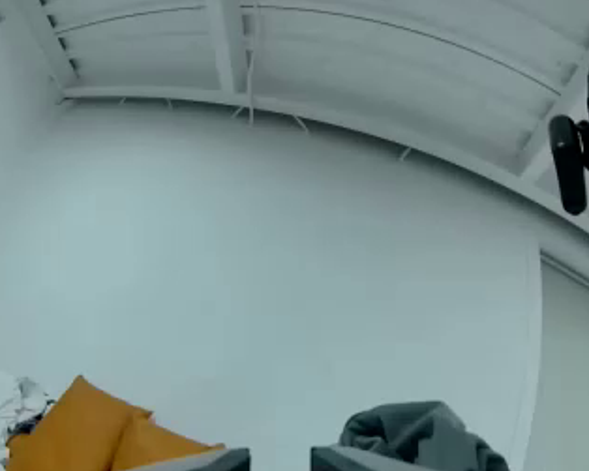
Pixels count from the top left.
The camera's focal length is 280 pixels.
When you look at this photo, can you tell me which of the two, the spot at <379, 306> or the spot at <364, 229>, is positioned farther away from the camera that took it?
The spot at <364, 229>.
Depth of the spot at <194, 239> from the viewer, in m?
Approx. 1.25m.
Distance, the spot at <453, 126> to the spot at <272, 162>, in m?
Approx. 1.03m.
